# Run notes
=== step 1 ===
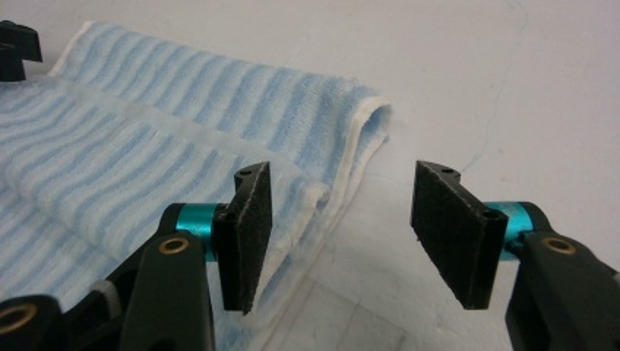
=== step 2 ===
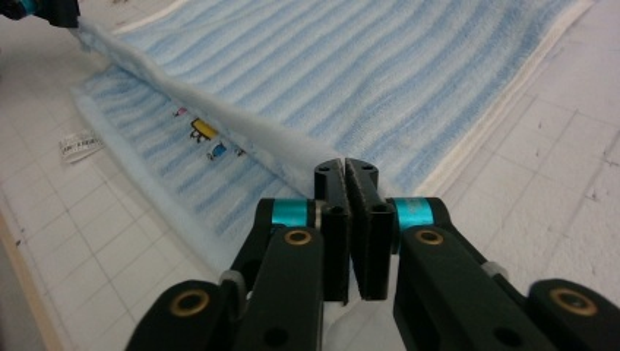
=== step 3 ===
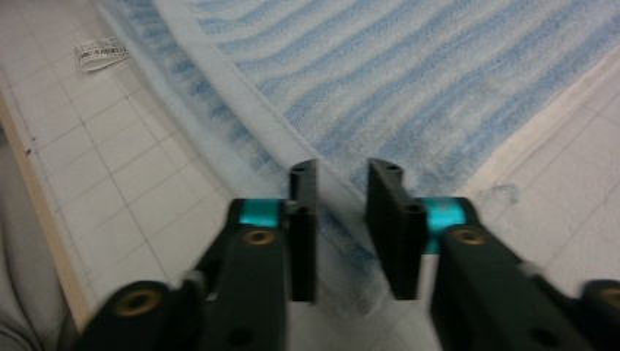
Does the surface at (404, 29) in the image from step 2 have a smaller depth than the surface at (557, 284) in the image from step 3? nope
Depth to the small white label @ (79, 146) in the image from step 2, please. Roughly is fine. around 20 cm
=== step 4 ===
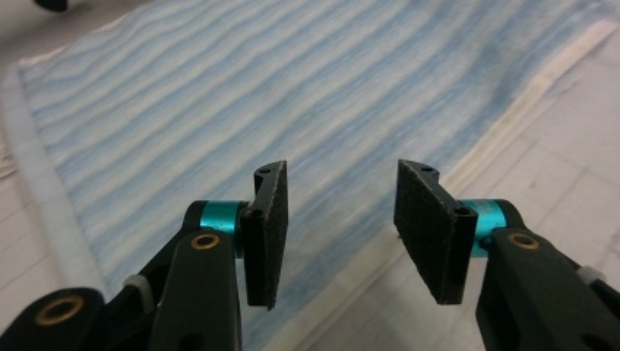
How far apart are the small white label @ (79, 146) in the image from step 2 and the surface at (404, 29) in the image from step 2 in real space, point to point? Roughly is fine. around 23 cm
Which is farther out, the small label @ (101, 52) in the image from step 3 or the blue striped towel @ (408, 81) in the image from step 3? the small label
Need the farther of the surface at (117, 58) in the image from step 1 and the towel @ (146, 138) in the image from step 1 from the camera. the surface at (117, 58) in the image from step 1
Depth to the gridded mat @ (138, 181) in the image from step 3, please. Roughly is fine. around 13 cm
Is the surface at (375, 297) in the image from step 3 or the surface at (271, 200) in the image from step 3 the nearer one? the surface at (271, 200) in the image from step 3
